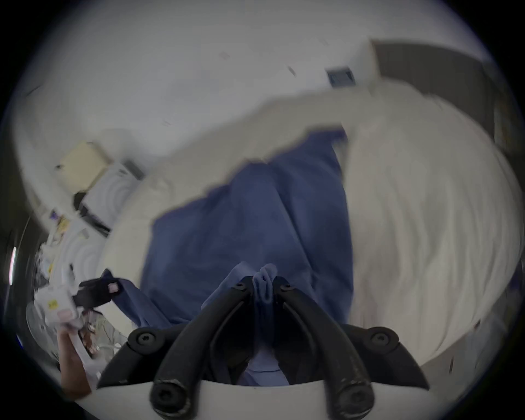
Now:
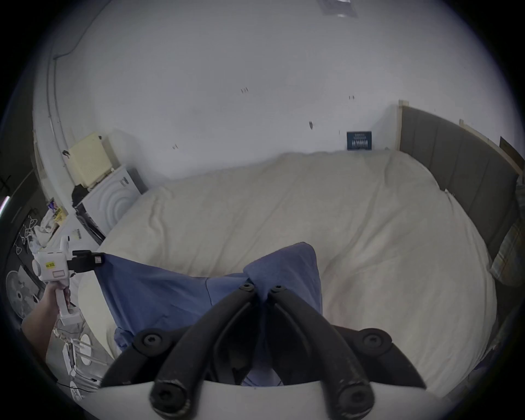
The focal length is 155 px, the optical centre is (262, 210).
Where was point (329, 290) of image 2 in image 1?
[346, 160]
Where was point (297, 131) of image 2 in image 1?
[278, 77]
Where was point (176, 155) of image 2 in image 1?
[167, 130]
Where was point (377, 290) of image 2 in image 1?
[393, 154]
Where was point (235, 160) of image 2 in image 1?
[225, 118]
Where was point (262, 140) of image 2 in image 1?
[247, 92]
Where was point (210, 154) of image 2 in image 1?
[200, 118]
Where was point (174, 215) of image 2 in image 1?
[176, 171]
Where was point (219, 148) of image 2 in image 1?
[208, 111]
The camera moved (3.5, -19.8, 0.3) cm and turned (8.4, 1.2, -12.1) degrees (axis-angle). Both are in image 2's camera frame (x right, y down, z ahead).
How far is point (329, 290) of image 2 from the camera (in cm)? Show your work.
Match in image 1: (346, 160)
Lens distortion: too large to triangulate
Depth ≈ 29.0 cm
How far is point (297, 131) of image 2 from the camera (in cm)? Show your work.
Match in image 1: (278, 77)
Lens distortion: too large to triangulate
Depth ≈ 84.7 cm
